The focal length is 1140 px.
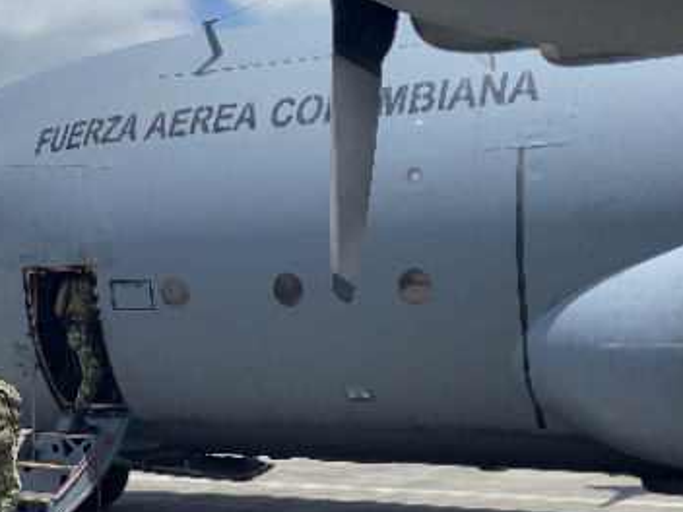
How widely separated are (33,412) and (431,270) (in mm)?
5302

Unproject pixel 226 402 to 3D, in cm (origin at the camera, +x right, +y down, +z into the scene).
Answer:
(-121, 154, 1185)

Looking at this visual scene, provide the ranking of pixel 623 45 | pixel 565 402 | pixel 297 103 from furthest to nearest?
pixel 297 103 > pixel 565 402 > pixel 623 45

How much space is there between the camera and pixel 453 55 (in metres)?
11.0

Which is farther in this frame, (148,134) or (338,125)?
(148,134)

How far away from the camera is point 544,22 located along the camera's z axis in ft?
15.7

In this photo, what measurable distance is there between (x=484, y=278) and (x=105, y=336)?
4.45 meters

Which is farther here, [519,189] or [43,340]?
[43,340]

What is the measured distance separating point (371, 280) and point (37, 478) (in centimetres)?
443

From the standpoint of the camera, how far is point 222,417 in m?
12.0

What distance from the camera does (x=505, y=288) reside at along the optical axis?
1007 centimetres

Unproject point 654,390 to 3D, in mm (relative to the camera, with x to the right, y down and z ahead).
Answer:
(2388, 1041, 8982)

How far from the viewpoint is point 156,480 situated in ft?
59.5

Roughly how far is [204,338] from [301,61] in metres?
3.01

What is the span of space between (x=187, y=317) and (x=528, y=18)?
743cm

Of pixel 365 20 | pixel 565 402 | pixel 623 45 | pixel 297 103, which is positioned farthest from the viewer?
pixel 297 103

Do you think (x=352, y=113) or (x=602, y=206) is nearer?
(x=352, y=113)

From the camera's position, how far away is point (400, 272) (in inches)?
415

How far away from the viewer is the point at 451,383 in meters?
10.5

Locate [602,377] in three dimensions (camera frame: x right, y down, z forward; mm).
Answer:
(2051, 965, 9225)

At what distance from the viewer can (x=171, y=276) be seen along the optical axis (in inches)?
459

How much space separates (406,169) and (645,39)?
19.3ft

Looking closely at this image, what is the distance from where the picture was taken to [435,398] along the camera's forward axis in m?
10.6
